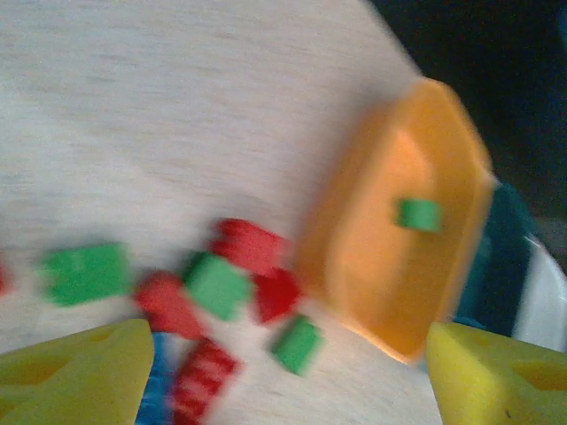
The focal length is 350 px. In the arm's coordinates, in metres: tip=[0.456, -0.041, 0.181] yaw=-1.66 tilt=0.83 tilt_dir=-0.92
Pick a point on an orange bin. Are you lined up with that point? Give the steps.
Orange bin: at (354, 266)
Where the gripper would land if it went straight down: (129, 273)
Error right in the image ≈ 0.209 m
Error up in the image ≈ -0.008 m (measured in the arm's xy plane; from this camera angle, the point appears above the landing spot)
Image right, in the arm's axes = (cos(yaw), sin(yaw)) = (cos(-1.66), sin(-1.66)) = (-0.089, -0.996)
Image up, in the arm's axes = (-sin(yaw), cos(yaw)) = (0.996, -0.089)
Move = error right * image right + error up * image up = 0.209 * (-0.089, -0.996) + (-0.008) * (0.996, -0.089) = (-0.027, -0.207) m
New position = tip + move = (0.456, -0.041) + (-0.027, -0.207) = (0.429, -0.248) m
Length of the move = sqrt((-0.027)^2 + (-0.207)^2) = 0.209 m
Lined up (within 0.02 m)? 0.209 >= 0.02, so no
